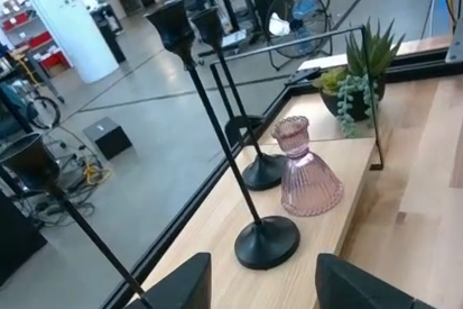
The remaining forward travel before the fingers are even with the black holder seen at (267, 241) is 226 mm.
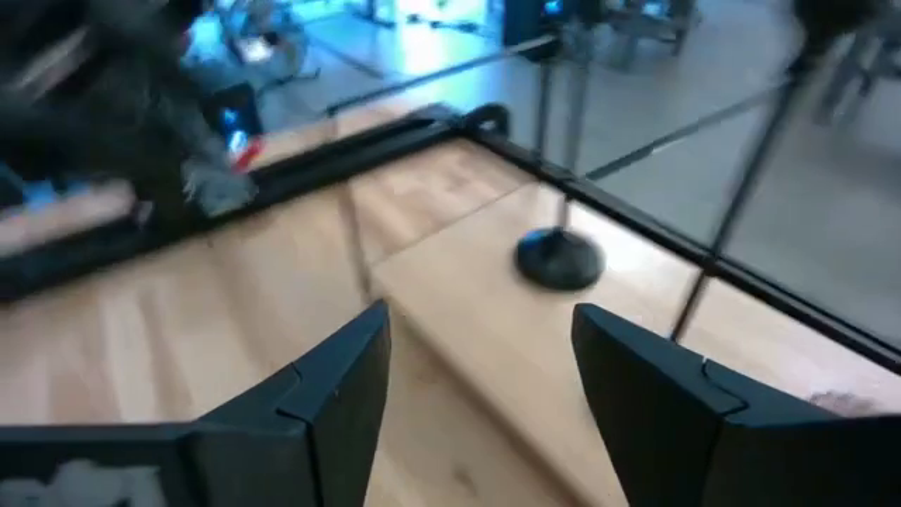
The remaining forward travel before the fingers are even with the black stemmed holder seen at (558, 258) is 222 mm.
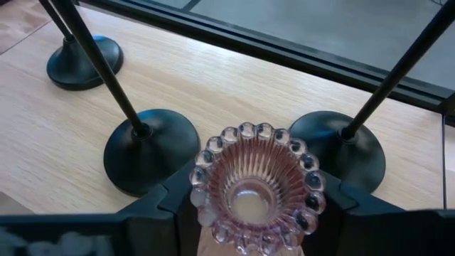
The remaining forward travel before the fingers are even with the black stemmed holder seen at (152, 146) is 42 mm.
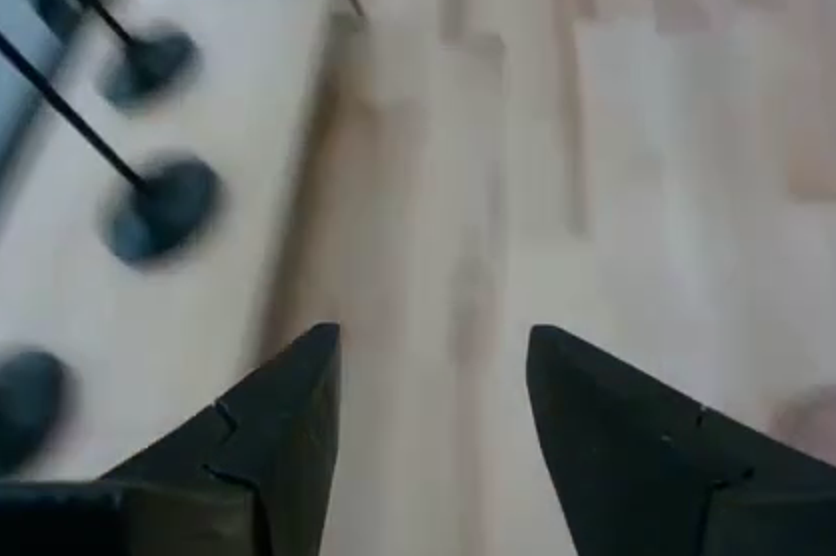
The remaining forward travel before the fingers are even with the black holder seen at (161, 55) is 334 mm.
